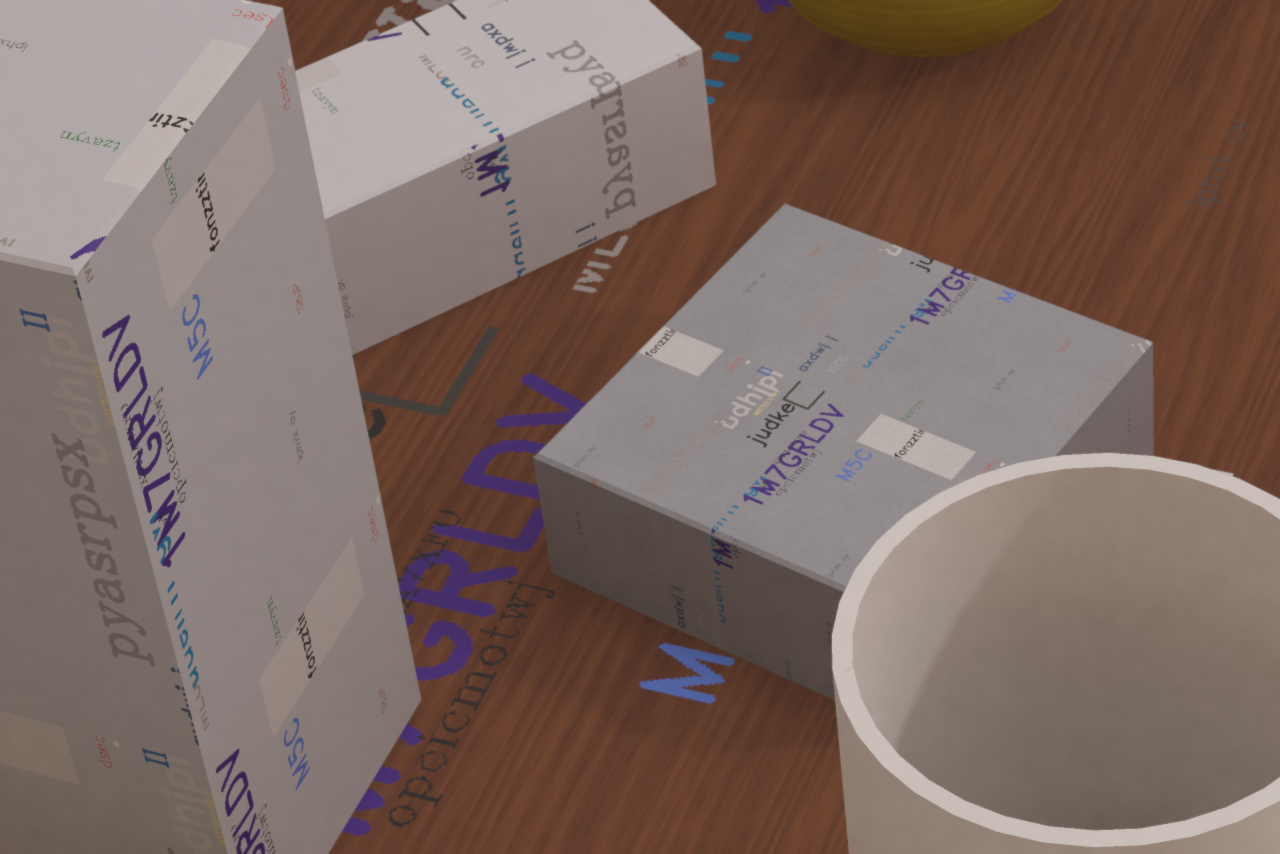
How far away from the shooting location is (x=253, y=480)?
0.597 meters

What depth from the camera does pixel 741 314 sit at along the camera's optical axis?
0.701m

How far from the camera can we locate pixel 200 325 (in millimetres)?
569

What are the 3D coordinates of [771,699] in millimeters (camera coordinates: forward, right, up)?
(672, 24, -49)

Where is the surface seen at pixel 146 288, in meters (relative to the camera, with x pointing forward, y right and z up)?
(0.551, -0.073, 0.020)

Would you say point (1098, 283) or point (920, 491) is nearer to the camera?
point (920, 491)

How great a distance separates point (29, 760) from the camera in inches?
24.45

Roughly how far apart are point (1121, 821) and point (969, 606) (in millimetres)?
64

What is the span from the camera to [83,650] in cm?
59.3

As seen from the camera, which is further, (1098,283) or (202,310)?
(1098,283)

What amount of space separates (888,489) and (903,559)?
3.77 inches

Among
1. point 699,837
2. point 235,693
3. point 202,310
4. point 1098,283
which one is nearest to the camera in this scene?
point 202,310

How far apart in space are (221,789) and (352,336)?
158mm

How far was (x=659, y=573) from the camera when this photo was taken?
2.223 feet

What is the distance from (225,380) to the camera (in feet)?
1.904

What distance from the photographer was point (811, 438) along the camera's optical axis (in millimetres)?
675

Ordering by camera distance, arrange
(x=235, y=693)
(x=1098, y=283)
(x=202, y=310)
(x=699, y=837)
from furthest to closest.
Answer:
1. (x=1098, y=283)
2. (x=699, y=837)
3. (x=235, y=693)
4. (x=202, y=310)

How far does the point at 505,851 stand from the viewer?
25.66 inches

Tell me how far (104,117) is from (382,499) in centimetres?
17.7

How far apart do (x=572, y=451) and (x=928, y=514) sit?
0.405 ft

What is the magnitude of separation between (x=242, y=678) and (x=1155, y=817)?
154mm

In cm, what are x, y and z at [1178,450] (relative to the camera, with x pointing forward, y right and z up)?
(70.8, 10.2, -0.4)
